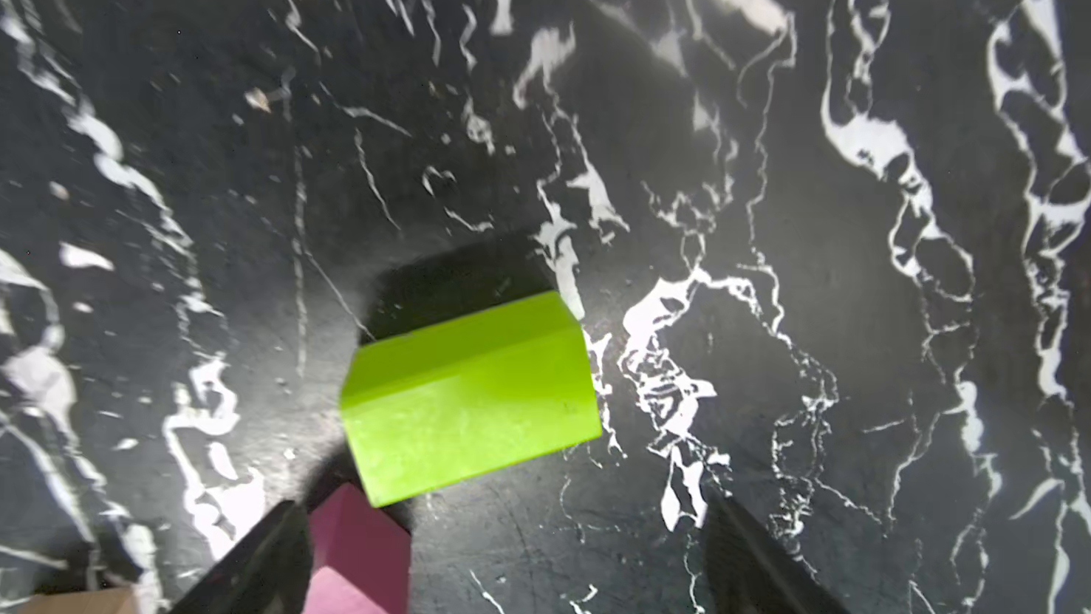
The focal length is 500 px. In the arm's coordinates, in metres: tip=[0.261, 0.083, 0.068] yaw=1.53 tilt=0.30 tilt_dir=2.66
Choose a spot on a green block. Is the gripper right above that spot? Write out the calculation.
Green block: at (464, 397)
Spot straight below the gripper: (519, 438)
Gap right in the picture ≈ -0.013 m
Gap up in the picture ≈ 0.010 m
Picture right, in the arm's axes = (cos(yaw), sin(yaw)) = (cos(1.53), sin(1.53)) = (0.041, 0.999)
Picture up, in the arm's axes = (-sin(yaw), cos(yaw)) = (-0.999, 0.041)
Move = gap right × picture right + gap up × picture up = -0.013 × (0.041, 0.999) + 0.010 × (-0.999, 0.041) = (-0.011, -0.013) m
New position = tip + move = (0.261, 0.083) + (-0.011, -0.013) = (0.250, 0.070) m
Distance to move = √((-0.011)² + (-0.013)²) = 0.017 m
Lined up (within 0.02 m)? 0.017 < 0.02, so yes
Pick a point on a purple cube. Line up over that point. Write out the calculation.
Purple cube: at (356, 603)
Spot straight below the gripper: (519, 438)
Gap right in the picture ≈ -0.041 m
Gap up in the picture ≈ -0.042 m
Picture right, in the arm's axes = (cos(yaw), sin(yaw)) = (cos(1.53), sin(1.53)) = (0.041, 0.999)
Picture up, in the arm's axes = (-sin(yaw), cos(yaw)) = (-0.999, 0.041)
Move = gap right × picture right + gap up × picture up = -0.041 × (0.041, 0.999) + (-0.042) × (-0.999, 0.041) = (0.040, -0.043) m
New position = tip + move = (0.261, 0.083) + (0.040, -0.043) = (0.301, 0.040) m
Distance to move = √(0.040² + (-0.043)²) = 0.059 m
Lined up before the move (within 0.02 m)? 0.059 ≥ 0.02, so no
